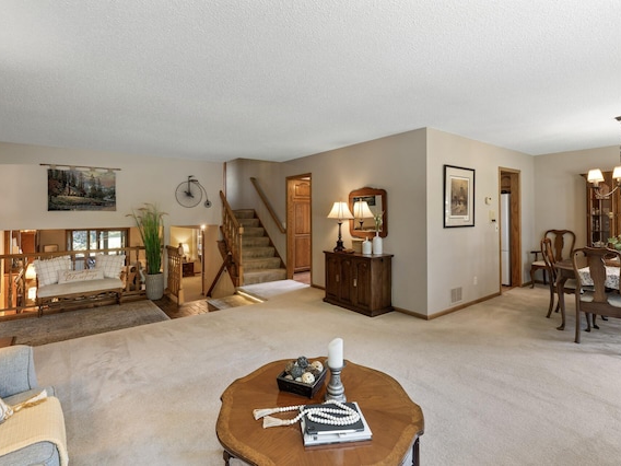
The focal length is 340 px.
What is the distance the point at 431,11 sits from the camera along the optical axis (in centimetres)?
179

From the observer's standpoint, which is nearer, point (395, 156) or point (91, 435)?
point (91, 435)

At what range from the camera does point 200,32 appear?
77.0 inches

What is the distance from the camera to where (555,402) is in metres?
2.37

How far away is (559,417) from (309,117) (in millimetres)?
3271

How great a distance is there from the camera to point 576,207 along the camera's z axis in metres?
5.82

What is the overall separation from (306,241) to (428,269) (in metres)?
3.91

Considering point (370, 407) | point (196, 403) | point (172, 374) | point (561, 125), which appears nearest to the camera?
point (370, 407)

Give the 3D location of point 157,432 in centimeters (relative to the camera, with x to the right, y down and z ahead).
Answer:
(-93, 121, 202)

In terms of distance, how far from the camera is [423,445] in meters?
1.92

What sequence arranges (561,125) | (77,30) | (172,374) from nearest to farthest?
(77,30), (172,374), (561,125)

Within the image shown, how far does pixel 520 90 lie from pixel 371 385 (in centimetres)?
279

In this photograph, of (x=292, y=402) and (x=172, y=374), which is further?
(x=172, y=374)

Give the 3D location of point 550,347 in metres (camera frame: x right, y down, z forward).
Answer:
(2.33, 1.11, 3.34)

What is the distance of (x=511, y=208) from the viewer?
6042mm

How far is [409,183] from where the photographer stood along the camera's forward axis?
437cm

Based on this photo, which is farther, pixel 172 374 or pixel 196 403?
pixel 172 374

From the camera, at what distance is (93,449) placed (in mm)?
1889

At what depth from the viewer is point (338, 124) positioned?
394cm

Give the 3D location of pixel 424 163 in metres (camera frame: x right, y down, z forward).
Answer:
(1.39, -0.85, 4.15)

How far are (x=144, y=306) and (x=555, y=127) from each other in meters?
6.27

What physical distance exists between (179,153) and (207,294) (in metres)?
3.29

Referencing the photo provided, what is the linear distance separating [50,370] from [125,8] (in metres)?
2.93
